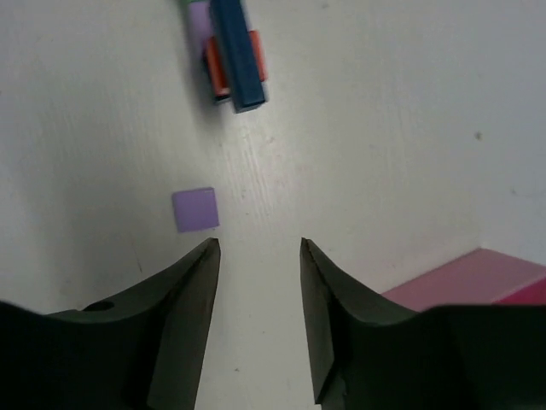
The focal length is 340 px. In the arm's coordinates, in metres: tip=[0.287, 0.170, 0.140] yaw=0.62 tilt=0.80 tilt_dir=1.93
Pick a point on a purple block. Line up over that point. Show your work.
Purple block: pixel (196, 209)
Where the gripper would land: (225, 212)
Offset right in the picture ≈ -0.022 m
Offset up in the picture ≈ 0.005 m
Picture right, in the arm's axes = (cos(yaw), sin(yaw)) = (cos(0.62), sin(0.62)) = (0.814, 0.581)
Picture up, in the arm's axes = (-sin(yaw), cos(yaw)) = (-0.581, 0.814)
Move = offset right × picture right + offset up × picture up = -0.022 × (0.814, 0.581) + 0.005 × (-0.581, 0.814) = (-0.021, -0.009) m
Target = tip + move = (0.287, 0.170) + (-0.021, -0.009) = (0.266, 0.161) m
Distance to move = √((-0.021)² + (-0.009)²) = 0.023 m
Lined up to begin with (within 0.02 m)? 0.023 ≥ 0.02, so no
